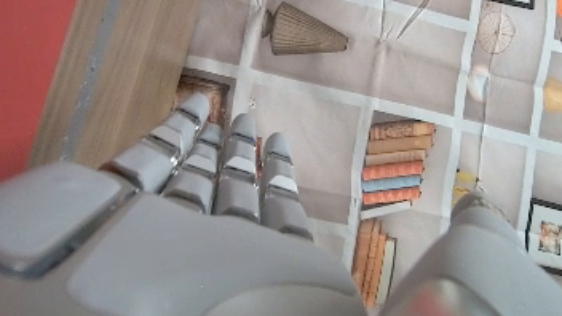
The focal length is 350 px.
What is the depth value of the spot at (481, 126)?
22.6 inches
how far is the spot at (3, 141) from the spot at (532, 58) in real life
27.8 inches
which one closer to camera, the spot at (532, 58) or the spot at (125, 59)?
the spot at (125, 59)
How far off is the spot at (385, 192) from whoever took this picture?
22.2 inches
